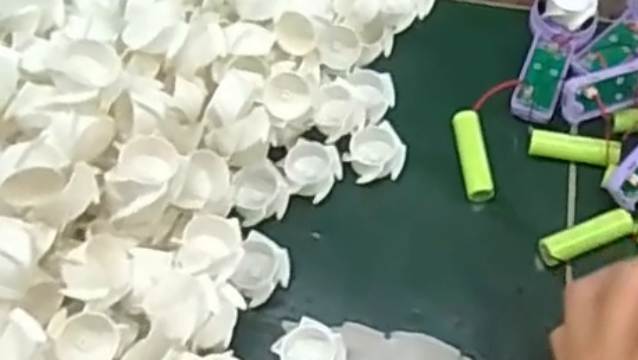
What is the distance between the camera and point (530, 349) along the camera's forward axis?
408 mm

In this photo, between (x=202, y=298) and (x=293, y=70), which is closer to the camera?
(x=202, y=298)

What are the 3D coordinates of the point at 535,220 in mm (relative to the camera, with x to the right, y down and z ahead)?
(114, 21, 434)

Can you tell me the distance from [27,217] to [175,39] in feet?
0.334

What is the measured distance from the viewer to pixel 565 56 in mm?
469

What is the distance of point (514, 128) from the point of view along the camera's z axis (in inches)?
17.79

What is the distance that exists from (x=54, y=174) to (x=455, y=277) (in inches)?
7.69

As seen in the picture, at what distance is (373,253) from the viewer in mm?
439

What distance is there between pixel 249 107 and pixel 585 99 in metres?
0.173

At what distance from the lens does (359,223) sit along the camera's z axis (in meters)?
0.444

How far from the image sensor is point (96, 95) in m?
0.371

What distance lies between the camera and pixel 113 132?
0.394m

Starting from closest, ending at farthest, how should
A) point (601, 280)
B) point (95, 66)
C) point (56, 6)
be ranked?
point (601, 280) → point (95, 66) → point (56, 6)

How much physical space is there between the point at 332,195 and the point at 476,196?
2.95 inches

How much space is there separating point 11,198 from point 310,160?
151 mm

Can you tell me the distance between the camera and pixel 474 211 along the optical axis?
440 mm

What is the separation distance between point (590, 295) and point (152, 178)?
197 millimetres

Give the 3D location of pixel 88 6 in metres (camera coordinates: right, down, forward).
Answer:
(-0.111, -0.086, 0.424)

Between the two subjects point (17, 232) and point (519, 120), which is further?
point (519, 120)

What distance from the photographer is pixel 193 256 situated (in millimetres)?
398

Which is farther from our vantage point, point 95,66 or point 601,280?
point 95,66

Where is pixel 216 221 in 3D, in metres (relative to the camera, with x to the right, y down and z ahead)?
(-0.046, 0.018, 0.405)

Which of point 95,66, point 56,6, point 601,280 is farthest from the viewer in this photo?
point 56,6
